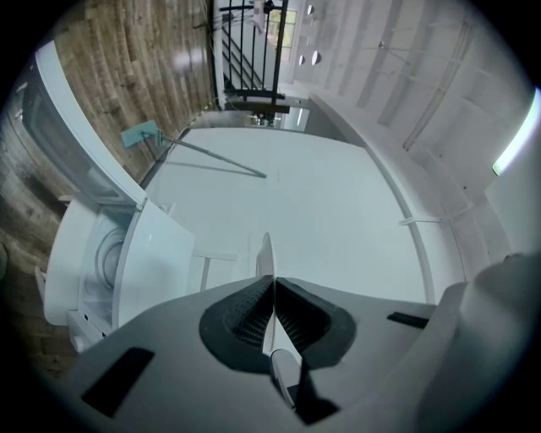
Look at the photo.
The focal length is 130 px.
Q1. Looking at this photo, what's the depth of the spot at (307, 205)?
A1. 70.7cm.

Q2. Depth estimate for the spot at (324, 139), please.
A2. 116.2cm.

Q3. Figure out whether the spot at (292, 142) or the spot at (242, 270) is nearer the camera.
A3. The spot at (242, 270).

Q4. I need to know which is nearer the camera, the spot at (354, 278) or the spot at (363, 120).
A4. The spot at (354, 278).

